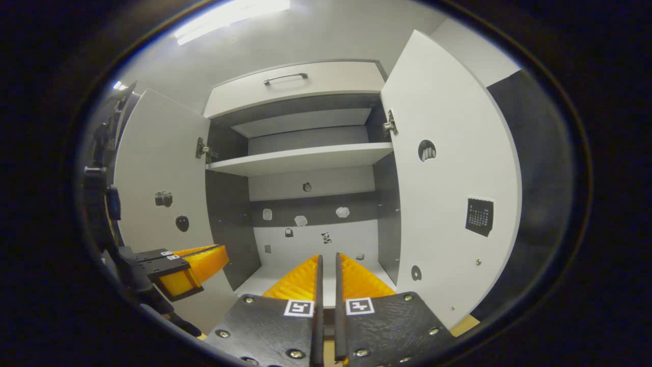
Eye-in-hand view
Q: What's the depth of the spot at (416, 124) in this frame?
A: That's 21.8 cm.
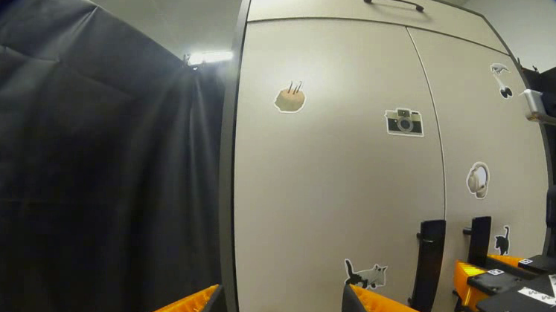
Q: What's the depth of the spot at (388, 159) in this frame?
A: That's 23.7 cm.
